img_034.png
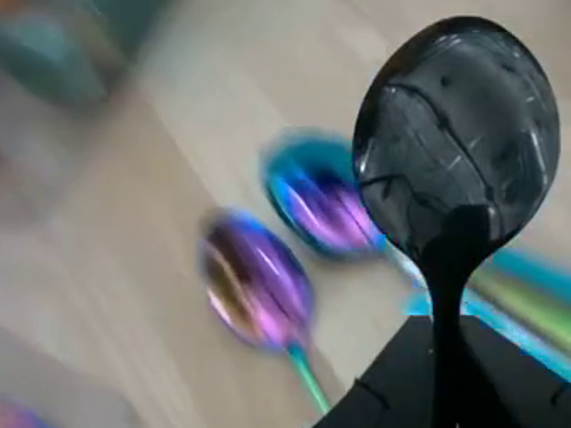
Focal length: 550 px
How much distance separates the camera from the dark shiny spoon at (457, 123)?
3.6 inches
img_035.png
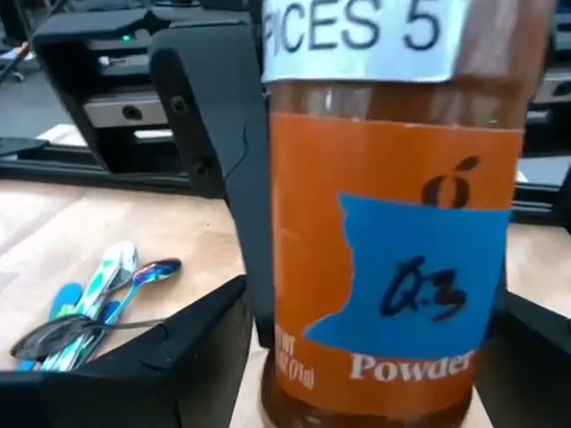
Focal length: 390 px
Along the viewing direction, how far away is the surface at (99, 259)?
15.0 inches
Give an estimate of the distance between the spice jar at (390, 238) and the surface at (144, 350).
1.7 inches
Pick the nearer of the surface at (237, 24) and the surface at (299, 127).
The surface at (299, 127)
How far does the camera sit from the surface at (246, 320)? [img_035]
3.8 inches
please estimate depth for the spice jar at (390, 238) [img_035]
2.2 inches
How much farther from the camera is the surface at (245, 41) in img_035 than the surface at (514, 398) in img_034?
1.3 inches
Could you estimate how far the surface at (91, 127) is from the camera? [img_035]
5.2 inches
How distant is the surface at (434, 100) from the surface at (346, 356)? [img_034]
4.7 inches
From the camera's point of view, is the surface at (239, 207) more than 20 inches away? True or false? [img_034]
False
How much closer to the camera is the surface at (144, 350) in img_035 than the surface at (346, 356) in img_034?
4.9 inches
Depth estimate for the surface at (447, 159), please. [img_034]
3.6 inches
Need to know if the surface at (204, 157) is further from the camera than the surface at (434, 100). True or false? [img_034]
True
